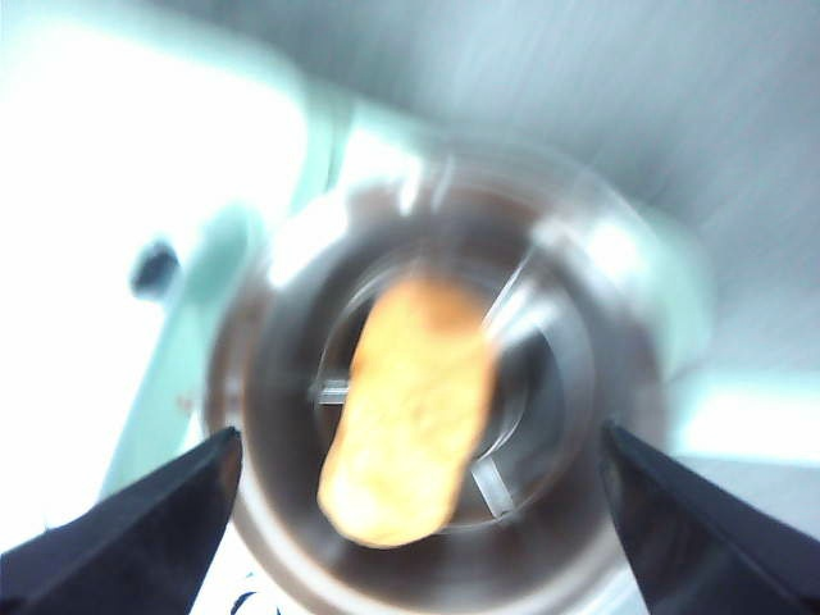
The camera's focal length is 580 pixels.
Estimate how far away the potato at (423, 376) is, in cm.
20.3
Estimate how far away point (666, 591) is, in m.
0.10
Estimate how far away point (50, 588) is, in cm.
6.8
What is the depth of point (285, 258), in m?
0.20
